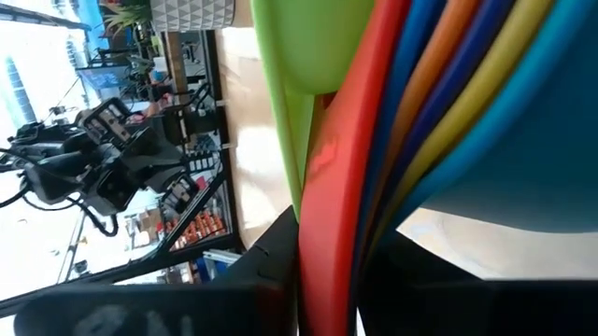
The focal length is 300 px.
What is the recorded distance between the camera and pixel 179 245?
2.785ft

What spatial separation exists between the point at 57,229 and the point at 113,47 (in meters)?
2.080

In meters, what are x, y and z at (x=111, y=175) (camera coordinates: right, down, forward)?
(-0.245, 0.010, 0.400)

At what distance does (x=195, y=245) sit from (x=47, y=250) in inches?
135.62

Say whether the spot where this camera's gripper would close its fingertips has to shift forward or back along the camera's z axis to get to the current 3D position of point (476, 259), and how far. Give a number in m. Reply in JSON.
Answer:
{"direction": "forward", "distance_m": 0.066}

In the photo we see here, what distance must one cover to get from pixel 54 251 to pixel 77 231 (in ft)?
0.945

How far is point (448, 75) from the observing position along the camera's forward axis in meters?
0.059

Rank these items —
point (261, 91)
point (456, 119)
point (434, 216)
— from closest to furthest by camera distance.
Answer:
point (456, 119)
point (434, 216)
point (261, 91)

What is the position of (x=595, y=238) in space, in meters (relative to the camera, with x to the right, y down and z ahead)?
(0.121, 0.029, 0.122)

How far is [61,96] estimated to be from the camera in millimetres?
3199

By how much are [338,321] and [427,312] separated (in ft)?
0.062

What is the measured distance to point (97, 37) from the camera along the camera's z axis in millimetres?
3249

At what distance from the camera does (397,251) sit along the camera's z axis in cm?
7.0

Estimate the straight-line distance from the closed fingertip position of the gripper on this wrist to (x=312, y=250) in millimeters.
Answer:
40

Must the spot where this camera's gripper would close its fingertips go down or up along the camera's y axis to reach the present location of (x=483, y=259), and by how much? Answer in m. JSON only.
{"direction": "down", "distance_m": 0.034}

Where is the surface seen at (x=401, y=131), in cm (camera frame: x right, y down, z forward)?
(2.2, -0.8, 6.3)

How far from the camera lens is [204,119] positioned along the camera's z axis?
2.367 ft

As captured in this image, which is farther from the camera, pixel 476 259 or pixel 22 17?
pixel 22 17

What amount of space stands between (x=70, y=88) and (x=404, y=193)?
4084mm

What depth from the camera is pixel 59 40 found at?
3210 millimetres

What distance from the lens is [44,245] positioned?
323.6 centimetres

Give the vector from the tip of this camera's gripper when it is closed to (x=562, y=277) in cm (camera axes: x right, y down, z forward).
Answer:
(10.9, 3.1, 2.7)

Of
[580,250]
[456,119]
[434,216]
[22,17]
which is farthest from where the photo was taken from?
[22,17]

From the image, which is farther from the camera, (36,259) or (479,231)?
(36,259)

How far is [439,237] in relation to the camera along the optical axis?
0.645ft

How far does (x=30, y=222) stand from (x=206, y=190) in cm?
356.6

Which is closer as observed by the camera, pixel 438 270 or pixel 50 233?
pixel 438 270
